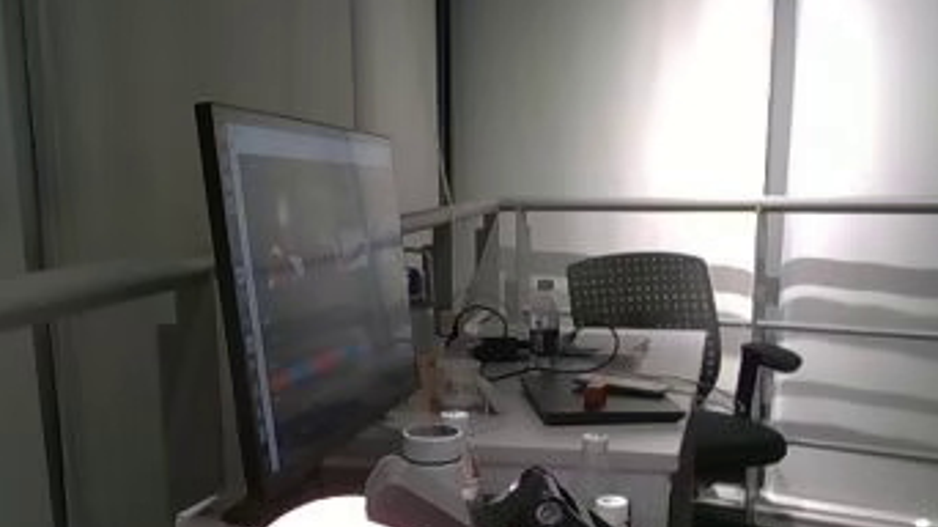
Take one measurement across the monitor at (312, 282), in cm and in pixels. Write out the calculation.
Physical size ≈ 36.6 cm
Endpoints: (291, 119), (334, 445)
Size in the image = √((334 - 291)² + (445 - 119)²) = 329 px
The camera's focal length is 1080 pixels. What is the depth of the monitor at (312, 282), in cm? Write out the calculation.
Depth = focal length × physical size / size in the image = 1080 × 36.6 / 329 = 120.1 cm
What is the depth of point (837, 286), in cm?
299.3
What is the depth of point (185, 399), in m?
1.35
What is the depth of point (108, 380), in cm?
143.3
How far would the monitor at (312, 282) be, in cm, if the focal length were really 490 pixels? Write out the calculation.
Depth = focal length × physical size / size in the image = 490 × 36.6 / 329 = 54.5 cm
